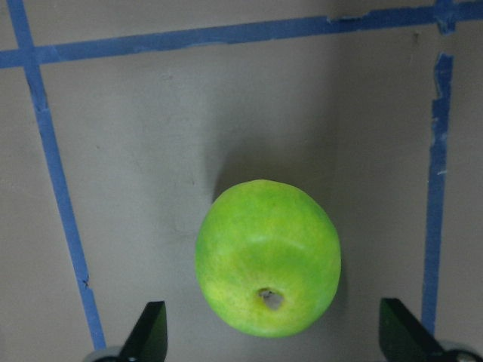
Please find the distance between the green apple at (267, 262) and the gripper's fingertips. 21 millimetres.
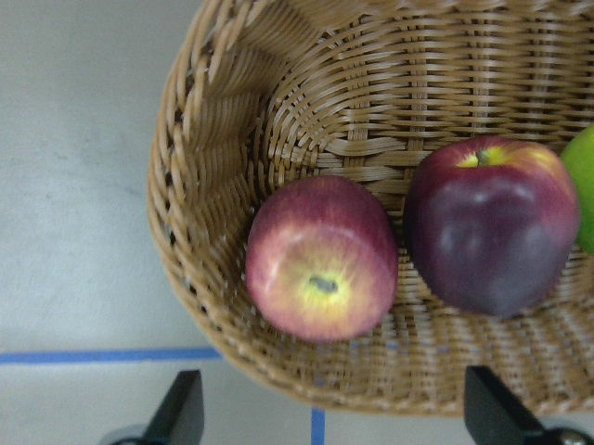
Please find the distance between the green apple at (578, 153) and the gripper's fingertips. 171 millimetres.
